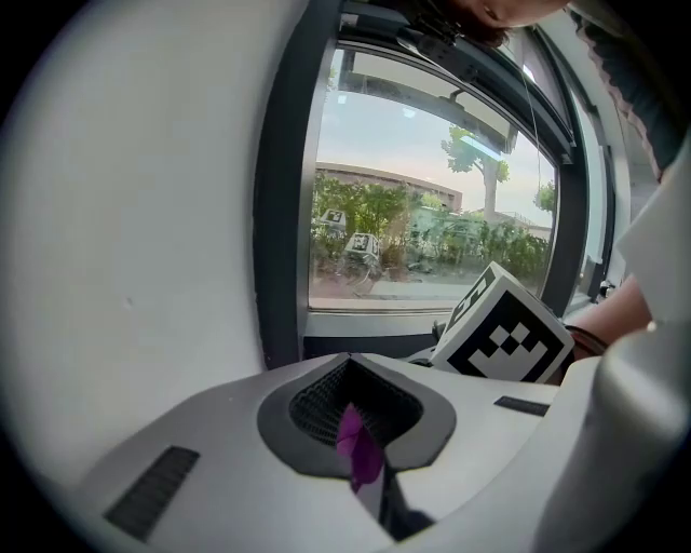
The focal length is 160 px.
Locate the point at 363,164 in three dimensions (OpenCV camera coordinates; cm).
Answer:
(2.9, -19.9, 26.1)

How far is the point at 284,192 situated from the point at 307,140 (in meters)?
0.06

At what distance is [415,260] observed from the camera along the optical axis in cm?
32.4

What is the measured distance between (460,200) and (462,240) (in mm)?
90

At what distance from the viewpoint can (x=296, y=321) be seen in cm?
16.9

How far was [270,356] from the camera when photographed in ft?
0.58

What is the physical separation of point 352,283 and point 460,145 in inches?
15.28

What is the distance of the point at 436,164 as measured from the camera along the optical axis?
269 mm

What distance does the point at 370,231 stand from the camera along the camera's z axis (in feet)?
0.98

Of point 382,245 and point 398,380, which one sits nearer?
point 398,380

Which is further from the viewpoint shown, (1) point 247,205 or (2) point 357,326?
(2) point 357,326

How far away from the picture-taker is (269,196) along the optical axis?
130 millimetres

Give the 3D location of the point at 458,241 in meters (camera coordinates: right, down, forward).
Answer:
(0.251, -0.076, 0.322)

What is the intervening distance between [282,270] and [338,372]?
0.342ft

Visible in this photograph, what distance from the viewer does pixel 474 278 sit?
0.35m

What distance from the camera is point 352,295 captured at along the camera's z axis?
327mm

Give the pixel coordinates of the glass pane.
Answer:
[432,227]

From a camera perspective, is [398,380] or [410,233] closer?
[398,380]

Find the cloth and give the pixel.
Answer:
(357, 445)
